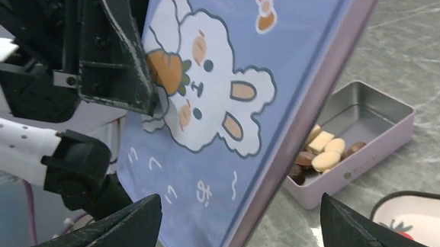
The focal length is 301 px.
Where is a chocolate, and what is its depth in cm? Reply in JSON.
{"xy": [324, 155], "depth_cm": 40.3}
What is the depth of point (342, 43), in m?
0.101
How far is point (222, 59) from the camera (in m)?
0.133
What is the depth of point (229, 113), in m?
0.133
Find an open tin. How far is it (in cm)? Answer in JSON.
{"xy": [373, 161], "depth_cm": 40.0}
